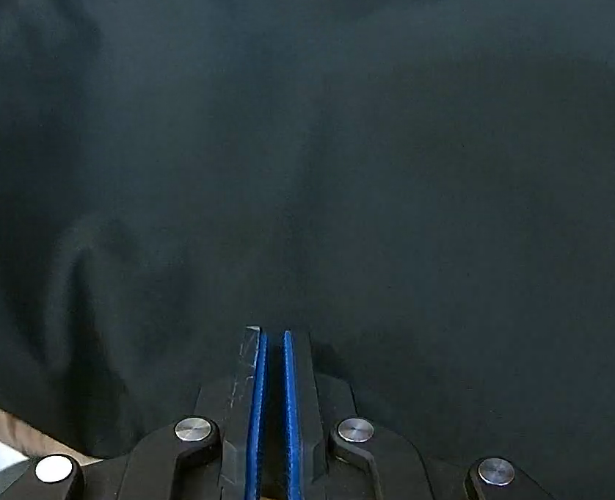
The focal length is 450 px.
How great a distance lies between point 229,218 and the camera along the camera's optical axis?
0.509 feet

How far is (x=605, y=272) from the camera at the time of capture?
0.411 feet

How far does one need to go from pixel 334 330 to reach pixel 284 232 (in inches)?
1.44

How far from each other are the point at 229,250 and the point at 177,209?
2.5 cm

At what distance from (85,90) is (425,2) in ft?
0.500

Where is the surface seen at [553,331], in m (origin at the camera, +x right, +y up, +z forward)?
(0.077, -0.026, 0.126)

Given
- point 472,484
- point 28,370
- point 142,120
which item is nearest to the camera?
point 472,484

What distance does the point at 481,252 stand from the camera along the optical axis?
0.455ft

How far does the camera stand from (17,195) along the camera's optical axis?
0.491 ft

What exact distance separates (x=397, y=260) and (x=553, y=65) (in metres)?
0.097

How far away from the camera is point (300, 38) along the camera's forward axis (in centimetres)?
17.3

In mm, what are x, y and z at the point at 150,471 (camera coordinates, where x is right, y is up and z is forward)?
(-26, -39, 69)

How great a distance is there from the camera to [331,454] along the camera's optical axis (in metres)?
0.081

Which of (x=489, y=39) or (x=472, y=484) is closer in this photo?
(x=472, y=484)

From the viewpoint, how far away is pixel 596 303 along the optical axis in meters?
0.124

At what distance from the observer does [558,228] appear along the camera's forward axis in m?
0.134

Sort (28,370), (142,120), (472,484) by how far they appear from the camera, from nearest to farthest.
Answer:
(472,484)
(28,370)
(142,120)

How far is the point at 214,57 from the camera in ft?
0.571

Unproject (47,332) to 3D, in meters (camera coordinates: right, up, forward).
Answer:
(-0.092, -0.031, 0.142)

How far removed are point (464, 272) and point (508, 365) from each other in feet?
0.107

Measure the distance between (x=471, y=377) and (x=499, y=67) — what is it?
11.0 cm

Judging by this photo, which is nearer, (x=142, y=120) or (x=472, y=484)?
(x=472, y=484)
